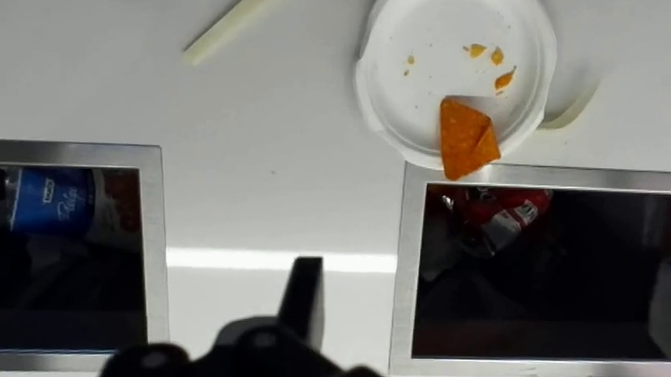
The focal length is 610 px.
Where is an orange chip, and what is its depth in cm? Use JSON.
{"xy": [467, 140], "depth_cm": 45.7}
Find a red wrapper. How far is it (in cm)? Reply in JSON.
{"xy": [509, 216], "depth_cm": 73.6}
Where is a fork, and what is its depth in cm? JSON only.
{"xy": [572, 110], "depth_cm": 46.7}
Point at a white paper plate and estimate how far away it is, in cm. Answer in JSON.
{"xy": [409, 16], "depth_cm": 44.2}
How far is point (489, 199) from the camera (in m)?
0.760
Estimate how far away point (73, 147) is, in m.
0.445
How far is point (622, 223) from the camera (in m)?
0.742
